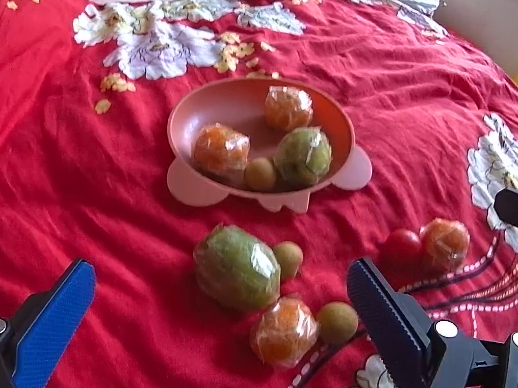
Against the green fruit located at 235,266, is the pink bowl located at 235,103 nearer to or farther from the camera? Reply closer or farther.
Farther.
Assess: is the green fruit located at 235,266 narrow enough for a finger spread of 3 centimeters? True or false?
False.
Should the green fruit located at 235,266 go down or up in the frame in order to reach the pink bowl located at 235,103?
Up.
